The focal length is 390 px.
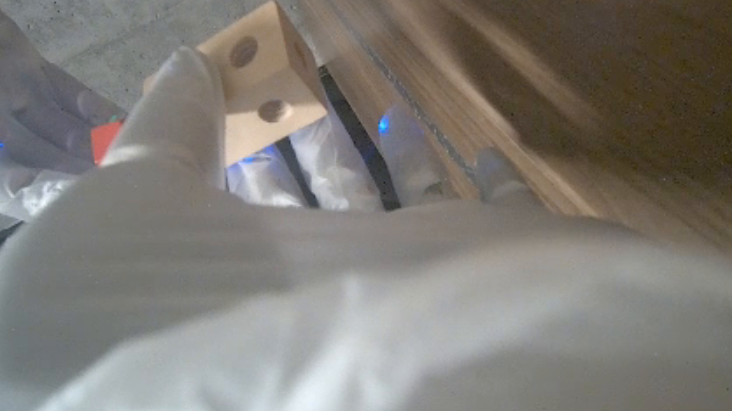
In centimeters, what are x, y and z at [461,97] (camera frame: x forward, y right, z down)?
(24.8, 6.0, -6.4)

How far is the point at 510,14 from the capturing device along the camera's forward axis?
163mm

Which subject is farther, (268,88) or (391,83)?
(391,83)

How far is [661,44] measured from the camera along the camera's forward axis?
0.355 ft

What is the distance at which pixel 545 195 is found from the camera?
0.207 metres

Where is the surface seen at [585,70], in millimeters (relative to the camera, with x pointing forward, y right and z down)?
(138, 77, -44)

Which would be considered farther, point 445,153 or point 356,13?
point 356,13

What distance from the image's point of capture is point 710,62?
98 mm

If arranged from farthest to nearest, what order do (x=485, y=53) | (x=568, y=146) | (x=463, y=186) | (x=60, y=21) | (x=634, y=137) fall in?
(x=60, y=21), (x=463, y=186), (x=485, y=53), (x=568, y=146), (x=634, y=137)

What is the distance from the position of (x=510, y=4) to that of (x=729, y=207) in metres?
0.100

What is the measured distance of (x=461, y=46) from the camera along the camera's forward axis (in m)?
0.216

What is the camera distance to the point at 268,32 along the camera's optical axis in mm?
123

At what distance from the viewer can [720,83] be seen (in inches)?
3.88

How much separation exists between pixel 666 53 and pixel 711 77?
0.51 inches

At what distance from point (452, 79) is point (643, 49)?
0.463ft

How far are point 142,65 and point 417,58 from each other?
27.46 inches

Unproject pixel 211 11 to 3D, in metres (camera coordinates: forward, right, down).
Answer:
(0.749, -0.308, -0.355)

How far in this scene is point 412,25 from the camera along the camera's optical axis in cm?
26.9

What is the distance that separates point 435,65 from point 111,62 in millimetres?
736

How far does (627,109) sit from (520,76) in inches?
2.21

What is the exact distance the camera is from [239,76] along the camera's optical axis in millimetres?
122

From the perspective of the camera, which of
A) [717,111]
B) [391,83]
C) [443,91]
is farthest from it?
[391,83]
